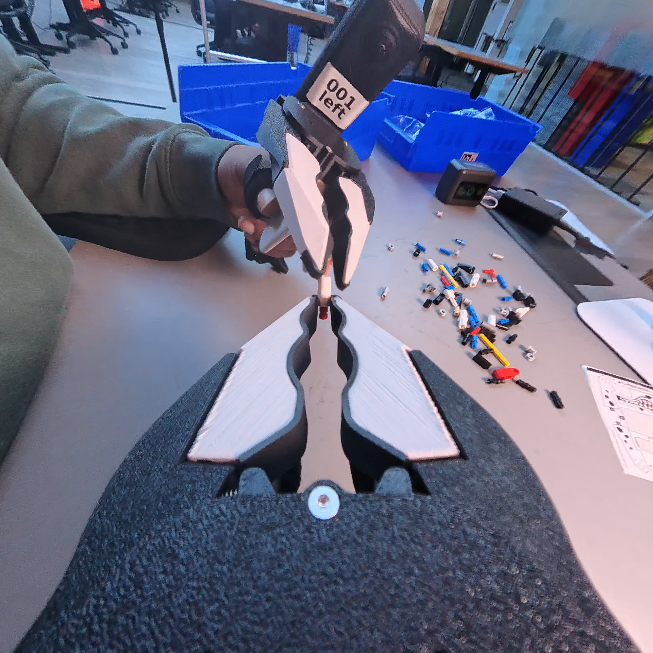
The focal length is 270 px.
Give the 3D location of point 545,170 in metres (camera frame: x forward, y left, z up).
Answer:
(3.322, -2.658, 1.895)

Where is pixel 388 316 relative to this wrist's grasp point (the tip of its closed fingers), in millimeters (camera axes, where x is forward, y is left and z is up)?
(131, -65, -4)

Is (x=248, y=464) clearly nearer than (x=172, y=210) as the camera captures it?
Yes

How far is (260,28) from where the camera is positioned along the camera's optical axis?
2319 mm

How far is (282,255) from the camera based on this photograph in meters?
0.252

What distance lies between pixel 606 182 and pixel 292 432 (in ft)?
16.596

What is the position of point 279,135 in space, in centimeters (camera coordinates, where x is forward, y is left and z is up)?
(16.4, 2.8, 11.4)

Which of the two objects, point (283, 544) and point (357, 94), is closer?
point (283, 544)

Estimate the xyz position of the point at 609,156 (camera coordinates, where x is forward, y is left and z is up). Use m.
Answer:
(3.481, -3.593, 2.158)

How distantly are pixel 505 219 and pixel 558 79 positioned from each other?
558.3cm

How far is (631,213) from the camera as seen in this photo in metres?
2.827

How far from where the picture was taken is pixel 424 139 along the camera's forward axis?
50.4 centimetres

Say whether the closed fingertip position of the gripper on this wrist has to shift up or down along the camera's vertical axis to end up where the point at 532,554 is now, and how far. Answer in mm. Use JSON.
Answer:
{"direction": "down", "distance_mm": 55}

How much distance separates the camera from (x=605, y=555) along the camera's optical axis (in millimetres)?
179

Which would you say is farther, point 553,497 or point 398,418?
point 553,497

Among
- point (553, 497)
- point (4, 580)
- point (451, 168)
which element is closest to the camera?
point (4, 580)

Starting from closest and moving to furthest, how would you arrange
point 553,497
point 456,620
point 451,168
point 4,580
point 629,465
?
point 456,620
point 4,580
point 553,497
point 629,465
point 451,168

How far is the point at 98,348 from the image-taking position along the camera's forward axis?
0.207 meters

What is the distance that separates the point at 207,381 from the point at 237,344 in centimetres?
15.2

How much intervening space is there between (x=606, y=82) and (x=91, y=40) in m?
6.189

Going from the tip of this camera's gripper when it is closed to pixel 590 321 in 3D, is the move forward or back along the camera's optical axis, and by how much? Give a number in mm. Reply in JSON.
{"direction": "forward", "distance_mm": 181}

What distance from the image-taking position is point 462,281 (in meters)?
0.341

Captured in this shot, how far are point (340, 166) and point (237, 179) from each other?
0.096 metres

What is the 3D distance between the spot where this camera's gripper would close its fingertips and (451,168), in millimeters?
445

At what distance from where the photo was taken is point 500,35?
14.464ft

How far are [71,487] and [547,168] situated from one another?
15.638 feet

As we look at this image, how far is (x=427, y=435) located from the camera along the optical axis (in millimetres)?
68
